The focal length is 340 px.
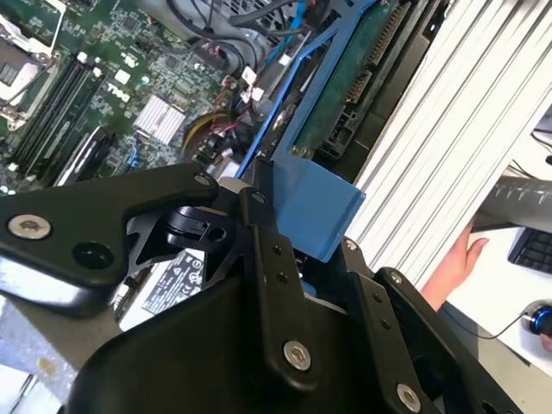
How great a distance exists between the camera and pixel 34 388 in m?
0.447

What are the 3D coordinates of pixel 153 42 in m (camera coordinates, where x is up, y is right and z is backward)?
(0.188, -0.140, -0.393)

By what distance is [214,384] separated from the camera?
0.063 m

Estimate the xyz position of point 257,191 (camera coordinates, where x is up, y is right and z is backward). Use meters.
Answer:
(0.005, -0.006, -0.128)

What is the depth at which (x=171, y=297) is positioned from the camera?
0.298 metres

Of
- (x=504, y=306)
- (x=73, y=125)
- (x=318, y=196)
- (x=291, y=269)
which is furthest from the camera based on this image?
(x=504, y=306)

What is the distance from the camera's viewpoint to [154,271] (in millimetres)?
293

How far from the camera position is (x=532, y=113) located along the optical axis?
528mm

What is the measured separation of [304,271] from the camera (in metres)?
0.134

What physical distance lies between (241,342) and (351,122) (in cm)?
10.3

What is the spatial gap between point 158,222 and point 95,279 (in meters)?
0.041

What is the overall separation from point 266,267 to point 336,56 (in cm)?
11.4

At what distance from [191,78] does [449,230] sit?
0.449 m

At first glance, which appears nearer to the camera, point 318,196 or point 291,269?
point 291,269

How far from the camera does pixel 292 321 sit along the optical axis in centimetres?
7.6

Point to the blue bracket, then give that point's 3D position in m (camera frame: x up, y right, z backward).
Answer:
(311, 205), at (0.000, 0.014, -0.126)

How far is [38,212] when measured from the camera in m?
0.071

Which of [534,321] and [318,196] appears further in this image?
[534,321]
